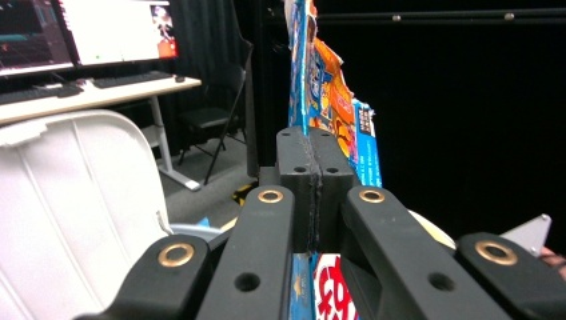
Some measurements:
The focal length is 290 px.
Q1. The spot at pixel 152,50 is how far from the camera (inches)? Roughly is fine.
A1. 75 inches.

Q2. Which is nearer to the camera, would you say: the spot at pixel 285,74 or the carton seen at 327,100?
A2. The carton seen at 327,100.

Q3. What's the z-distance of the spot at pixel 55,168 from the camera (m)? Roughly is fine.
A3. 0.17 meters.

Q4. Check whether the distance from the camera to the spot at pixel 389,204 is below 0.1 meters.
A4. Yes.

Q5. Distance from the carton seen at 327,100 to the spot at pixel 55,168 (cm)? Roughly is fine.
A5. 17 centimeters.

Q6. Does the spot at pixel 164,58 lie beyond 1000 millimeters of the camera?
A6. Yes.

